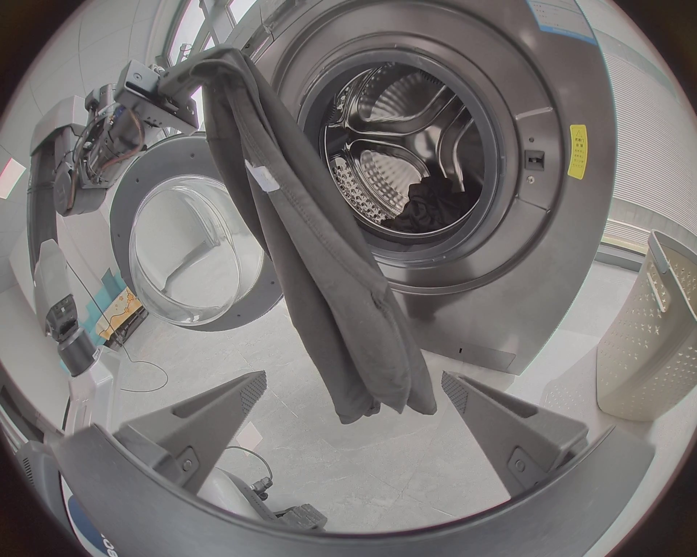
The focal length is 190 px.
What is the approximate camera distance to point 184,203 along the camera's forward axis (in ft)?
0.89

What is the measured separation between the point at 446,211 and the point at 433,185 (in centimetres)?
7.4

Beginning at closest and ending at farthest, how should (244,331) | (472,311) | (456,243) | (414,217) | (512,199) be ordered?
1. (512,199)
2. (456,243)
3. (472,311)
4. (414,217)
5. (244,331)

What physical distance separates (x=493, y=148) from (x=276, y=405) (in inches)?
29.08

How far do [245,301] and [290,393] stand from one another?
32.7 centimetres

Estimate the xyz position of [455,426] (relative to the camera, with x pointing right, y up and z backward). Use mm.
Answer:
(241, -336, -320)

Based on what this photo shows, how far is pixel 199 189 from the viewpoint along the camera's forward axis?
0.891 ft

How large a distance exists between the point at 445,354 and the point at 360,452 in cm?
32.1

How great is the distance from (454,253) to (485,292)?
0.09 m

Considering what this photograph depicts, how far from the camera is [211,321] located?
1.213 ft

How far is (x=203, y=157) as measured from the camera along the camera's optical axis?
250mm

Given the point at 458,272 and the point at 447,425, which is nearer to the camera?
the point at 458,272

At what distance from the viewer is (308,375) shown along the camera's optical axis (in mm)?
549

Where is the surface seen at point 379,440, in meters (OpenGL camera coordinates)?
(0.071, -0.379, -0.355)

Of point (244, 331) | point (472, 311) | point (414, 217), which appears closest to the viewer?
point (472, 311)

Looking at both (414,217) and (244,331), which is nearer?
(414,217)

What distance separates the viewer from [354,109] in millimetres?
421

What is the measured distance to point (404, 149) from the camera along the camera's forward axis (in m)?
0.43

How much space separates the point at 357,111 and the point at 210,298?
63.5 centimetres

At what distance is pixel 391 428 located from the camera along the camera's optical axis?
368 mm

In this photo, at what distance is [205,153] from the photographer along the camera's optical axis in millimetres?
248

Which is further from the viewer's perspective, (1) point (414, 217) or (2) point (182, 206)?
(1) point (414, 217)

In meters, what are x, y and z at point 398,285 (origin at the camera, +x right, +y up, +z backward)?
(0.099, -0.014, -0.374)
